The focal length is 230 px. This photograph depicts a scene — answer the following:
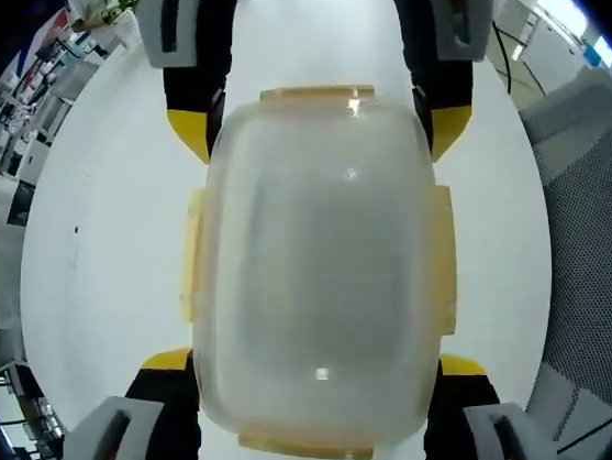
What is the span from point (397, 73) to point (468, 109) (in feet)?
0.582

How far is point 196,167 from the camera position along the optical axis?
199mm

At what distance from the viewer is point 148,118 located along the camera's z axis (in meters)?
0.241

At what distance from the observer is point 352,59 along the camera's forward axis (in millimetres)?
208

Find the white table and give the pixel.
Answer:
(111,228)

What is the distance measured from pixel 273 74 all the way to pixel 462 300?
0.929 feet

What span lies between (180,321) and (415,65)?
226 mm

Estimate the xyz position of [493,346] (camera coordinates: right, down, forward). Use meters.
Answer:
(0.150, 0.090, 0.123)

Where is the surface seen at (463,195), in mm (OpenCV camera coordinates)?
(126, -30, 156)

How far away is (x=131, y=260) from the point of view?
189mm

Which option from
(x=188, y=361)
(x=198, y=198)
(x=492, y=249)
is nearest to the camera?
(x=188, y=361)

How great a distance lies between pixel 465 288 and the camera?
0.458ft

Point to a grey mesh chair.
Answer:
(594,228)

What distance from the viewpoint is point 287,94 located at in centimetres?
11.0

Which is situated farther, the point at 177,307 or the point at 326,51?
the point at 326,51

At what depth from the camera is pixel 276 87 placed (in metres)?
0.210

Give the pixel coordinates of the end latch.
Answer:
(303, 448)

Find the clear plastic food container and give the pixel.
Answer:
(320,251)

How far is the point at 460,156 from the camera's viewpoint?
16.4 centimetres

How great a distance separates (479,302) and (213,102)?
20.7 cm

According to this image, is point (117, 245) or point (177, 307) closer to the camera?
point (177, 307)
